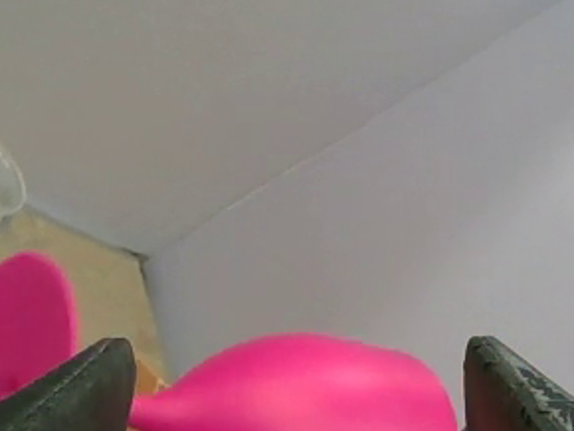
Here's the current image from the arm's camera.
The spot at (92, 165) vs the spot at (175, 267): is the first one farther from the camera?
no
Is the spot at (481, 101) less than 0.86 metres away from where the picture was taken?
no
In three-dimensional space, how far apart are the spot at (481, 101) and the spot at (101, 246) (meters)? Digits only.
0.594
closest to cam between the spot at (101, 246) and the spot at (105, 12)?
spot at (105, 12)
depth of the spot at (390, 4)
Measure in meters. Digits only.
0.981
